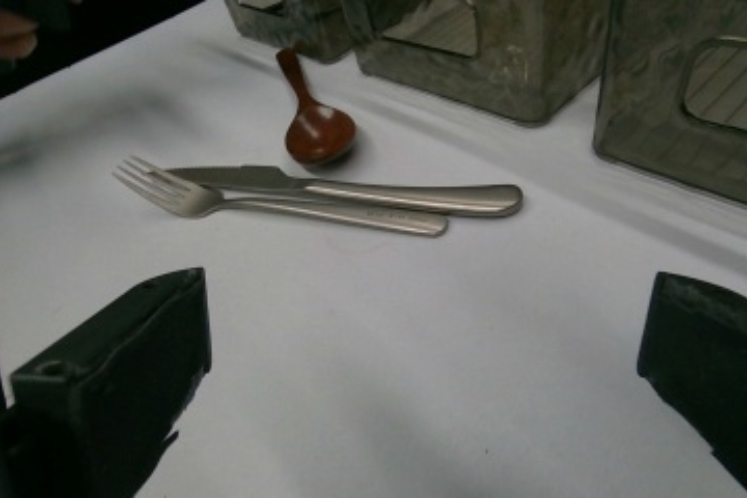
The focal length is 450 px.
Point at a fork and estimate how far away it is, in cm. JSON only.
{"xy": [191, 202], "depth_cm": 25.9}
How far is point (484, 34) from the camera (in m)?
0.219
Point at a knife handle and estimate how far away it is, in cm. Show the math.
Position in the image: (482, 200)
Edge pixels: (326, 196), (521, 201)
Size in pixels = √((521 − 326)² + (201 − 196)²) = 195 px
Real size ≈ 9.6 cm
Depth = focal length × real size / size in pixels = 450 × 9.6 / 195 = 22.2 cm
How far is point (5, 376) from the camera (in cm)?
21.1
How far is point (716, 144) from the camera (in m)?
0.170
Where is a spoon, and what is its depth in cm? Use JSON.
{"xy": [320, 131], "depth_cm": 24.8}
